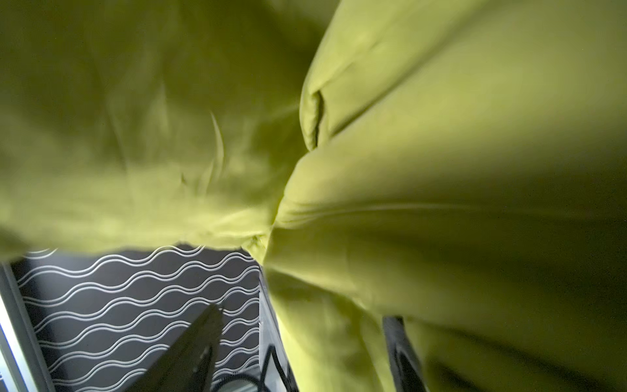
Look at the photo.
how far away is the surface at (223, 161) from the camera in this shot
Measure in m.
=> Approximately 0.106 m
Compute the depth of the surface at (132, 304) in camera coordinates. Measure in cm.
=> Approximately 40.1 cm
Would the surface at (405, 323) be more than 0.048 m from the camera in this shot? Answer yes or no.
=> Yes
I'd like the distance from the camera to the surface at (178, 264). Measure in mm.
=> Approximately 417 mm
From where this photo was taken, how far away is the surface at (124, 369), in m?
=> Approximately 0.426 m
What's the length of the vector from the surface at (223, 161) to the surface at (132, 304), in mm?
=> Approximately 452 mm
